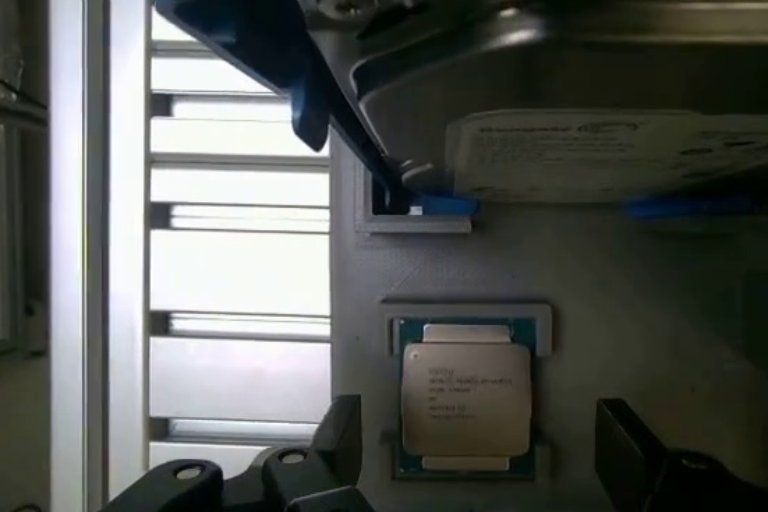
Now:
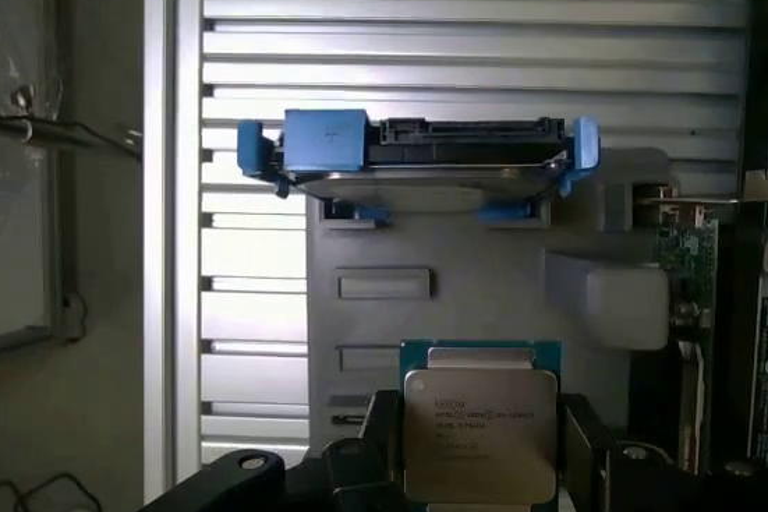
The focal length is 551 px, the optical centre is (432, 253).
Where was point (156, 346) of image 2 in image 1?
[75, 427]
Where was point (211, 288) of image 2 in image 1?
[167, 329]
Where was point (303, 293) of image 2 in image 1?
[323, 340]
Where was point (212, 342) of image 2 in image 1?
[170, 418]
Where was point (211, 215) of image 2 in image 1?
[168, 207]
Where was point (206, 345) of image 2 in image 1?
[161, 423]
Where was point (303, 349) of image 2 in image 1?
hidden
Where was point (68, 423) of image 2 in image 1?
[33, 448]
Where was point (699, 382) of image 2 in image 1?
out of view
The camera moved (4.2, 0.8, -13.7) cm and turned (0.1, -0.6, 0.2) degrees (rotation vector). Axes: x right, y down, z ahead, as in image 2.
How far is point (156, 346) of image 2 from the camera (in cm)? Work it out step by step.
In image 1: (75, 427)
Lens distortion: small
With the camera's turn undone = (75, 427) rotated by (-0.1, 0.6, -0.2) degrees = (84, 428)
Parallax in y = 428 - 346 = 82 px
Pixels from centre = 428 - 253 = 175 px
Depth = (focal length · move down - pixels from centre · move ahead) / parallax = (551 · 0.8 - 175 · (-13.7)) / 82 = (440.8 - (-2397.5)) / 82 = 2838.3 / 82 = 34.6 cm
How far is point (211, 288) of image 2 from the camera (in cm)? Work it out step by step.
In image 1: (167, 329)
Lens distortion: small
With the camera's turn undone = (167, 329) rotated by (-0.1, 0.6, -0.2) degrees = (174, 331)
Parallax in y = 331 - 288 = 43 px
Pixels from centre = 331 - 253 = 78 px
Depth = (focal length · move down - pixels from centre · move ahead) / parallax = (551 · 0.8 - 78 · (-13.7)) / 43 = (440.8 - (-1068.6)) / 43 = 1509.4 / 43 = 35.1 cm
